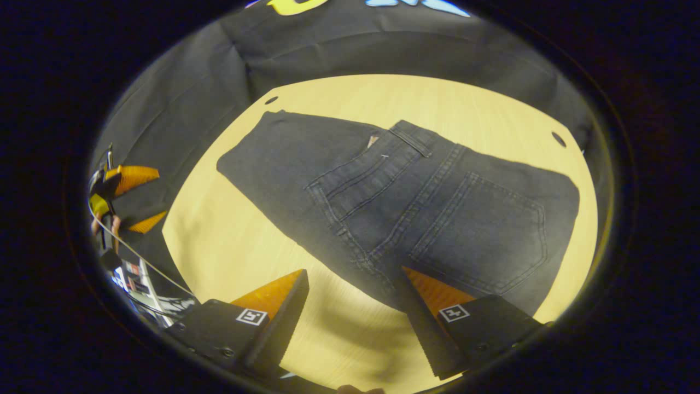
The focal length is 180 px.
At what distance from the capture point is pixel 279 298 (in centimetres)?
9.9

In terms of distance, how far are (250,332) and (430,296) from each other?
0.353 ft

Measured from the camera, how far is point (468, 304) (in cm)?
7.1

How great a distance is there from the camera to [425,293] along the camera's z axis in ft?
0.341

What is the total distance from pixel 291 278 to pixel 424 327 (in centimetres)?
10.4

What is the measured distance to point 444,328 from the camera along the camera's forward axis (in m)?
0.062

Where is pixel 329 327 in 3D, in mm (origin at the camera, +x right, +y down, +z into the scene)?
(-18, 143, 163)

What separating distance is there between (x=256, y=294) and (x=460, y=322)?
0.404 feet

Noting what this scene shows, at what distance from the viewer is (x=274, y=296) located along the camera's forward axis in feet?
0.328

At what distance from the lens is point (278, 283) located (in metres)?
0.119

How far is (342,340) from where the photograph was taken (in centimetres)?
15.2

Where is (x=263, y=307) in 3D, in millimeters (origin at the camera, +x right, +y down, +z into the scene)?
(-48, 63, 85)

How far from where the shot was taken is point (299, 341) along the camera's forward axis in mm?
161
